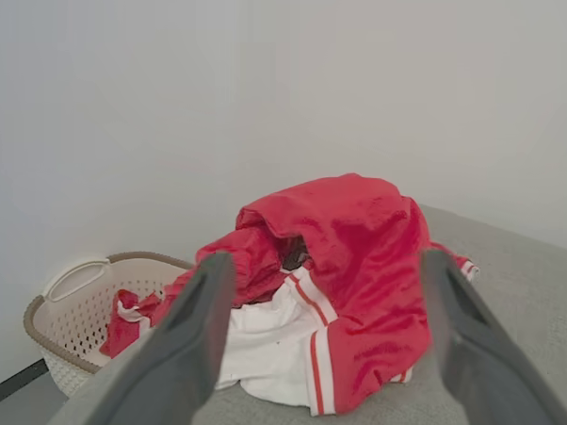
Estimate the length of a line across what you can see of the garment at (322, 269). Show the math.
Physical span ≈ 16.0 cm
Edge pixels: (306, 183), (349, 410)
Apparent span = √((349 - 306)² + (410 - 183)²) = 231 px
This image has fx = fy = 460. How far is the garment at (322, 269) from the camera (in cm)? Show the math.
Distance from the camera = focal length · physical span / apparent span = 460 · 16.0 / 231 = 31.9 cm
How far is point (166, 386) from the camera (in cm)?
6.8
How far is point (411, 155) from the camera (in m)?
0.734
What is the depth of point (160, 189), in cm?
80.4
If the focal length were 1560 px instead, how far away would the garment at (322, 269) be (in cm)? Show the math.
Distance from the camera = focal length · physical span / apparent span = 1560 · 16.0 / 231 = 108.1 cm
